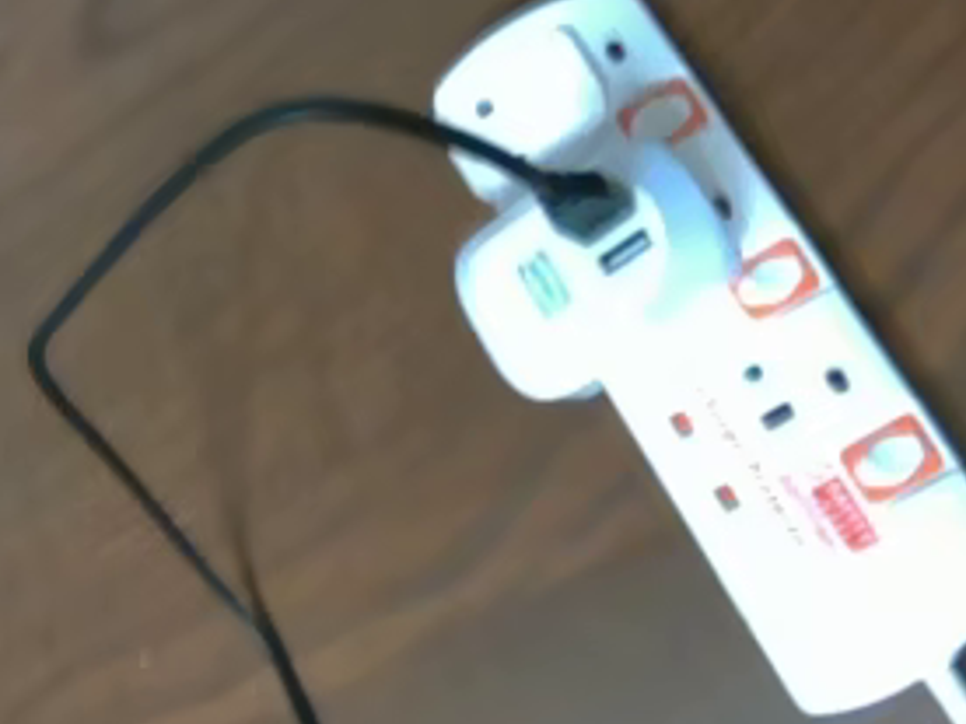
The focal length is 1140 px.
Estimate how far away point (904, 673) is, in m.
0.275
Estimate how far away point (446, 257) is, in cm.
36.2
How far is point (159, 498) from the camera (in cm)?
40.5
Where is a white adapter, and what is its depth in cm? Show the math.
Pixel: (687, 316)
Endpoints: (473, 47), (922, 681)
Apparent size = sqrt((922 - 473)^2 + (681 - 47)^2) = 777 px
Physical size ≈ 20.8 cm
Depth = focal length * physical size / apparent size = 1140 * 20.8 / 777 = 30.5 cm
